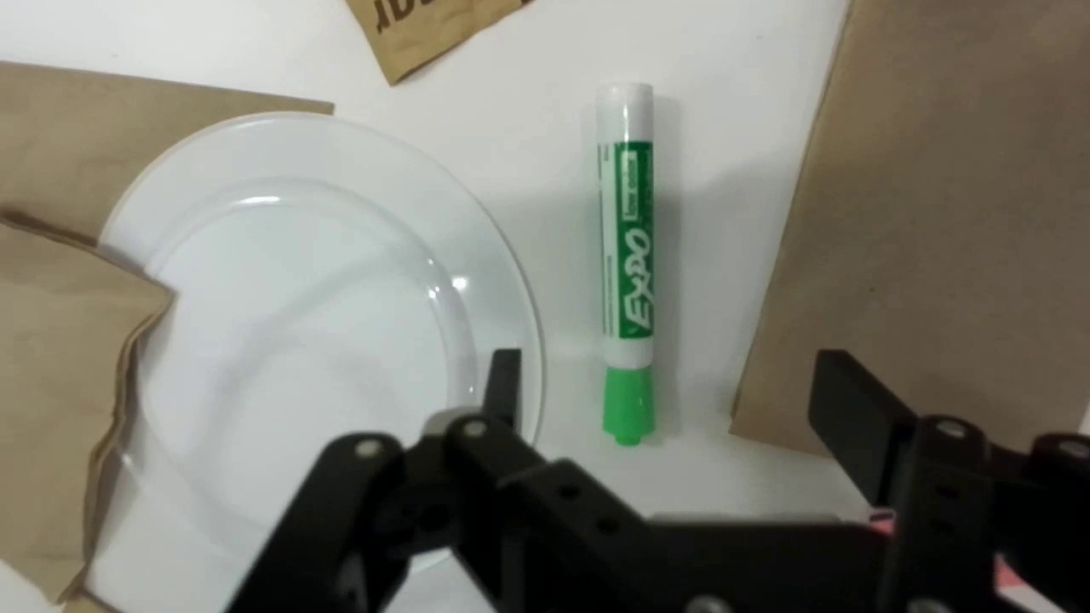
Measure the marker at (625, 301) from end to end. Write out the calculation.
True span ~ 12.0 cm
Edge pixels: (624, 84), (626, 445)
Span in pixels = sqrt((626 - 624)**2 + (445 - 84)**2) = 361 px
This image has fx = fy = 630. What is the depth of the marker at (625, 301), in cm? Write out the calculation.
Distance from the camera = focal length * true span / span in pixels = 630 * 12.0 / 361 = 20.9 cm
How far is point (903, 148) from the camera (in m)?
0.20
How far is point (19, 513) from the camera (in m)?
0.26
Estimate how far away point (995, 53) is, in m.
0.19
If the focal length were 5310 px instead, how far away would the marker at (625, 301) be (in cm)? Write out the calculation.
Distance from the camera = focal length * true span / span in pixels = 5310 * 12.0 / 361 = 176.5 cm
